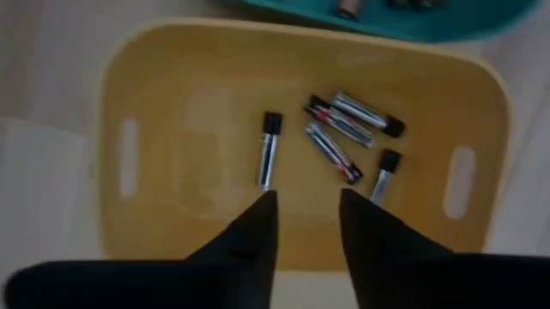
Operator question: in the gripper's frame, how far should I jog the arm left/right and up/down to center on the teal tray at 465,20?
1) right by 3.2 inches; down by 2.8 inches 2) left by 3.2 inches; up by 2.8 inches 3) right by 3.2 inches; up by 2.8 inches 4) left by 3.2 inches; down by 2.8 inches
3
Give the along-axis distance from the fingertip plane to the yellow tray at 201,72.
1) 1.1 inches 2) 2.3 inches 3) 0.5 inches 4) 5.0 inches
2
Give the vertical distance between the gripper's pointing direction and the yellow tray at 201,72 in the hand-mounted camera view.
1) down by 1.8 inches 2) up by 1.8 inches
2
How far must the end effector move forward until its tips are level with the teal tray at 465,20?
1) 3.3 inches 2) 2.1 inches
2
